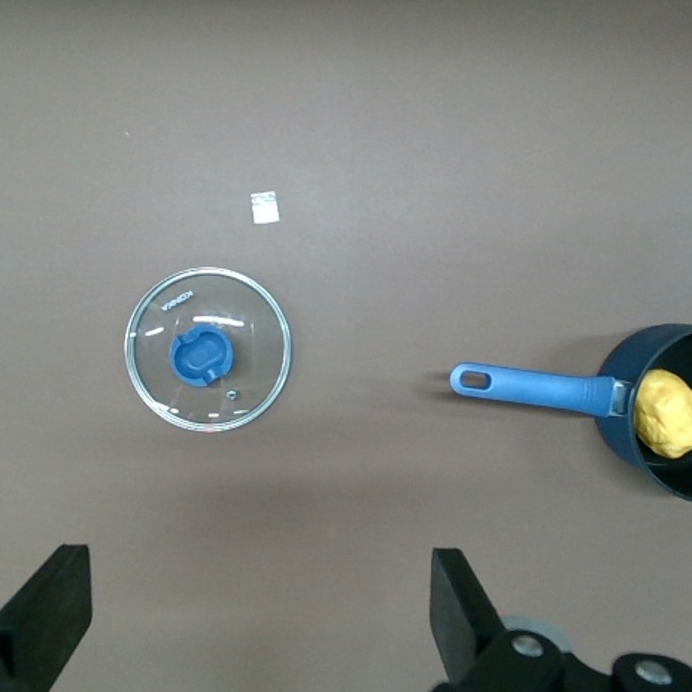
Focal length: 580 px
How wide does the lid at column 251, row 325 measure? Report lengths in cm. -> 17.3
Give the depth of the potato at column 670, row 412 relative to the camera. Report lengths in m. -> 0.550
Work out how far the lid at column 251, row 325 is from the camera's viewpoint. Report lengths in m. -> 0.602
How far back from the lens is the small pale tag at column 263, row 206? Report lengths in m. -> 0.590
